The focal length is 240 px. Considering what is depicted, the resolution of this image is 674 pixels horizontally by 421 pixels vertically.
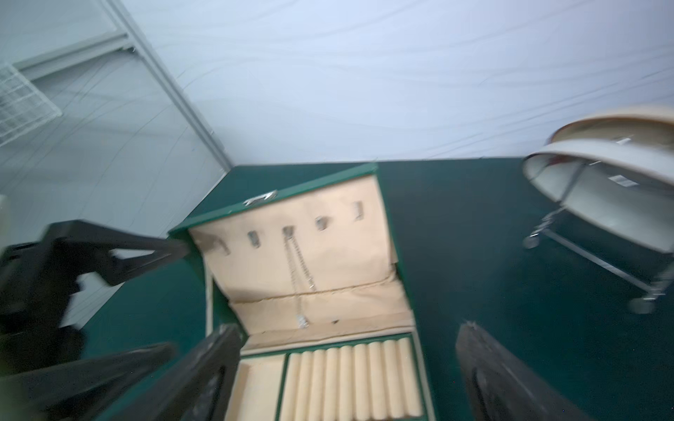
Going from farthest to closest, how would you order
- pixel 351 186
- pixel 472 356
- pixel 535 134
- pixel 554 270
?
pixel 535 134 → pixel 554 270 → pixel 351 186 → pixel 472 356

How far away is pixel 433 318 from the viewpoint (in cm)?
32.1

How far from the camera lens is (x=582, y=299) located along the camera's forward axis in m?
0.29

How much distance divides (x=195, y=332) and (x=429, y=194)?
49.1cm

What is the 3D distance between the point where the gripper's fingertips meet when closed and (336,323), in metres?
0.22

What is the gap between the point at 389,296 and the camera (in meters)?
0.28

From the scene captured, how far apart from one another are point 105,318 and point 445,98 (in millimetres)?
809

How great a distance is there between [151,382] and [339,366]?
0.682ft

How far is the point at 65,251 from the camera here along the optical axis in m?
0.17

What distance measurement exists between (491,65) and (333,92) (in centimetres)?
29.5

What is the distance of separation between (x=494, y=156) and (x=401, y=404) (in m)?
0.47

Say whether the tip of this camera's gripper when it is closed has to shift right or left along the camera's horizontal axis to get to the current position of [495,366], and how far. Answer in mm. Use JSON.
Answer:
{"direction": "right", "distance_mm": 49}

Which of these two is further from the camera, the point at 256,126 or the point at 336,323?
the point at 256,126

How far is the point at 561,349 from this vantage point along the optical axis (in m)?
0.26

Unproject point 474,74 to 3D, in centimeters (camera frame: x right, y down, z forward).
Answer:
(23.4, -21.7, 41.0)

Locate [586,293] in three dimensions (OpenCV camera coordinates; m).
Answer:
(0.304, 0.098, 0.290)

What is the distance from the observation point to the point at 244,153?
2.490 ft

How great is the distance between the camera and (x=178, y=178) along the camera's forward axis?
70.4cm

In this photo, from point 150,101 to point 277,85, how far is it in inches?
14.54

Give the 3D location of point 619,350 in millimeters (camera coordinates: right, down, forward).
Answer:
(294, 140, 248)

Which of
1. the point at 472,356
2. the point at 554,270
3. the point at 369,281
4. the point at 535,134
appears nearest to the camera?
the point at 472,356

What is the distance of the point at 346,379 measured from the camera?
25.5cm

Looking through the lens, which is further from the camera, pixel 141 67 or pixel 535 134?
pixel 141 67

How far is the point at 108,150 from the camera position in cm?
56.2

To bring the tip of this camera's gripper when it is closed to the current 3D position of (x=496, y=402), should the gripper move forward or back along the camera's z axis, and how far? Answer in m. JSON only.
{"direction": "back", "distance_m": 0.022}

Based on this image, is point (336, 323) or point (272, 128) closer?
point (336, 323)

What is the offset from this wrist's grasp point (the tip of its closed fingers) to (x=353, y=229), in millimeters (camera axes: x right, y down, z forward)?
(14, -29, 158)
